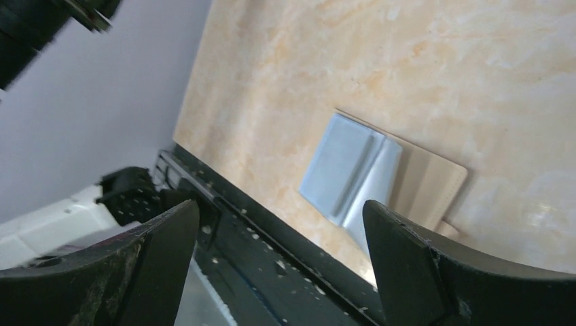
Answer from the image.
<question>Do you think the surface at (71, 236) or the surface at (128, 32) is closer to the camera?</question>
<answer>That would be the surface at (71, 236).</answer>
<question>Do you think the surface at (499, 41) or the surface at (267, 242) is closer to the camera?</question>
<answer>That would be the surface at (499, 41).</answer>
<question>Do you think the surface at (210, 36) or the surface at (451, 165) is closer to the camera?</question>
<answer>That would be the surface at (451, 165).</answer>
<question>If I'm looking through this camera, how far away is the surface at (32, 286)?</question>
<answer>I'd say 5.1 centimeters.</answer>
